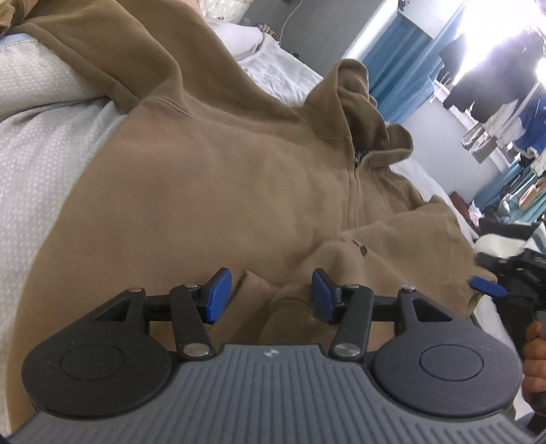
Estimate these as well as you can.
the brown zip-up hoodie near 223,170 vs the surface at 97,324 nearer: The surface at 97,324.
